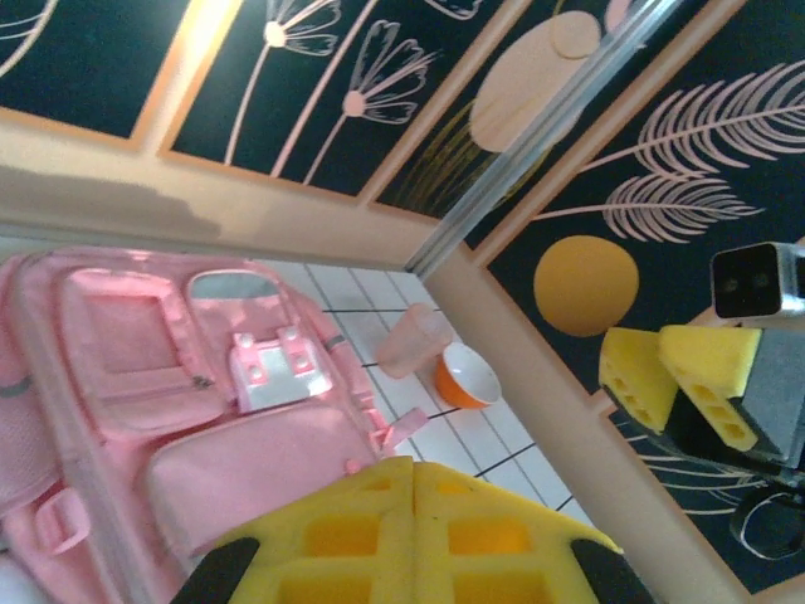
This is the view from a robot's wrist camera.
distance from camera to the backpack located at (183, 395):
16.3 in
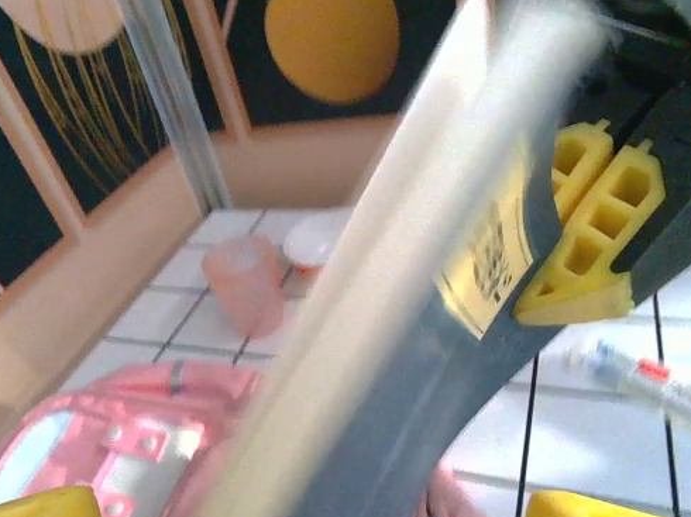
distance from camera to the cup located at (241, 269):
23.6 in
